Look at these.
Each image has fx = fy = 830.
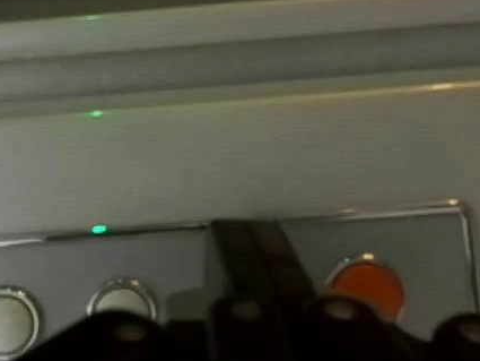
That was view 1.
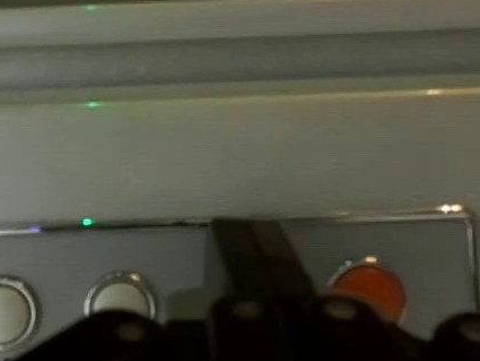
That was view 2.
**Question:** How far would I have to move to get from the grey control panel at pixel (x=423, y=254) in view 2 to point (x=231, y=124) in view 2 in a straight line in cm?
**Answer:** 4.9 centimeters.

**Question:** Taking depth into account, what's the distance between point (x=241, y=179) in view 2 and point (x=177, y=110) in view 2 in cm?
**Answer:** 2.0 centimeters.

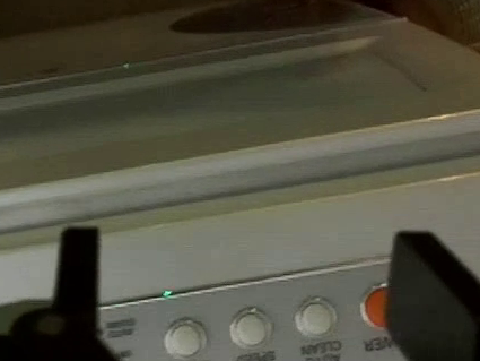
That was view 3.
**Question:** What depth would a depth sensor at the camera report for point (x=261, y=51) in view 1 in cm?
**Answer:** 20.0 centimeters.

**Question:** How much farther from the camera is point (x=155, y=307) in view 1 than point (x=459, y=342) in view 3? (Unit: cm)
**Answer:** 3.3 centimeters.

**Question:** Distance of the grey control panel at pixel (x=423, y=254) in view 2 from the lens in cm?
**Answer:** 18.7 centimeters.

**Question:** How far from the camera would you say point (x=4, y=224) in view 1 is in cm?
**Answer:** 17.6 centimeters.

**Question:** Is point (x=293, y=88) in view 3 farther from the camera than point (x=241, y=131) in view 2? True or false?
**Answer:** True.

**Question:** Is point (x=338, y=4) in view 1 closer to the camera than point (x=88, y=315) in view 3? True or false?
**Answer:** False.

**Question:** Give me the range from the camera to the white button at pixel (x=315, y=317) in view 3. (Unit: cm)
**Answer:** 33.0 centimeters.

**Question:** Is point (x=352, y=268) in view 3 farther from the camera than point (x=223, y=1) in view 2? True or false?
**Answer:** True.

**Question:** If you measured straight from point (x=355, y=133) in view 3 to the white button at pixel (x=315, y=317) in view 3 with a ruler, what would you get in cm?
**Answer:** 7.4 centimeters.

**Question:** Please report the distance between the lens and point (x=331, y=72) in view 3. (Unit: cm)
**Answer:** 42.6 centimeters.

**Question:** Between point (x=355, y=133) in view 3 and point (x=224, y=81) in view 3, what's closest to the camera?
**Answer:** Point (x=355, y=133) in view 3.

